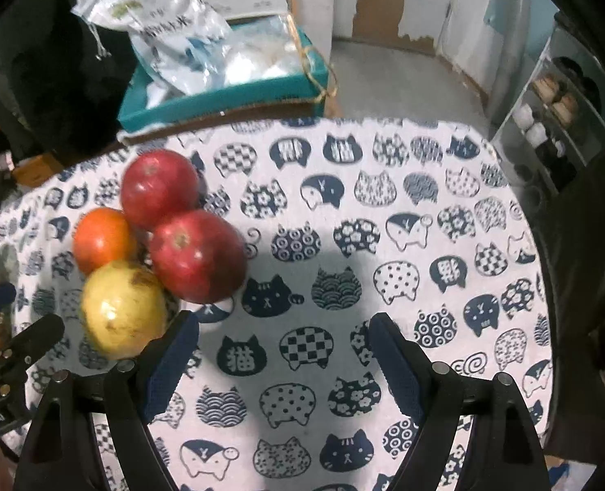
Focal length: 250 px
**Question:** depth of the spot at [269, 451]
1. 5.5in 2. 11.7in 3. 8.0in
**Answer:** 1.

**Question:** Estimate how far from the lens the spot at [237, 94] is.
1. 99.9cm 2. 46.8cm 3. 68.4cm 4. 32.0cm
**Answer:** 4.

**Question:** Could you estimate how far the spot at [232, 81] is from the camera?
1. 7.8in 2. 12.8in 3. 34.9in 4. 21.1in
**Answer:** 2.

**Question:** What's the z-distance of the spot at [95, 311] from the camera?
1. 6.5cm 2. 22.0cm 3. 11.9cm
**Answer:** 3.

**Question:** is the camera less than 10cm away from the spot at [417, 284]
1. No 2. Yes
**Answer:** 1.

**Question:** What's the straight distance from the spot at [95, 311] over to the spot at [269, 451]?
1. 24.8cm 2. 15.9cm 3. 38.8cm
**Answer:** 2.

